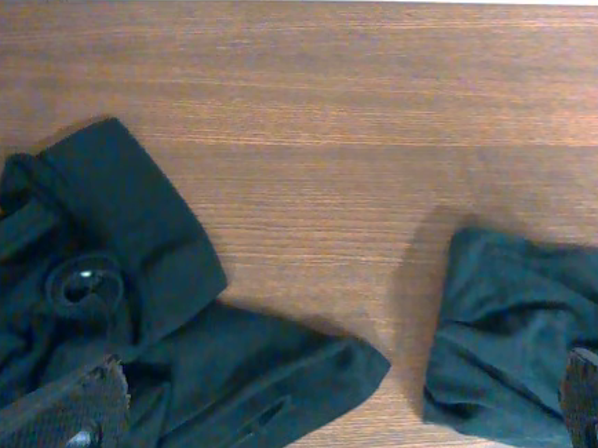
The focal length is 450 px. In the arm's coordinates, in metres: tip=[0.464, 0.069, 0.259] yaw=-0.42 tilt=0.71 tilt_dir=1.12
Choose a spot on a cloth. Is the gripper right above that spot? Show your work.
Cloth: at (540, 299)
Where the gripper would land: (336, 346)
Error right in the picture ≈ 0.158 m
Error up in the picture ≈ 0.034 m
Picture right, in the arm's axes = (cos(yaw), sin(yaw)) = (cos(-0.42), sin(-0.42)) = (0.913, -0.408)
Picture up, in the arm's axes = (-sin(yaw), cos(yaw)) = (0.408, 0.913)
Move = error right * picture right + error up * picture up = 0.158 * (0.913, -0.408) + 0.034 * (0.408, 0.913) = (0.158, -0.033) m
Target = tip + move = (0.464, 0.069) + (0.158, -0.033) = (0.622, 0.036) m
Distance to move = sqrt(0.158^2 + (-0.033)^2) = 0.161 m
Lined up (within 0.02 m)? 0.161 >= 0.02, so no
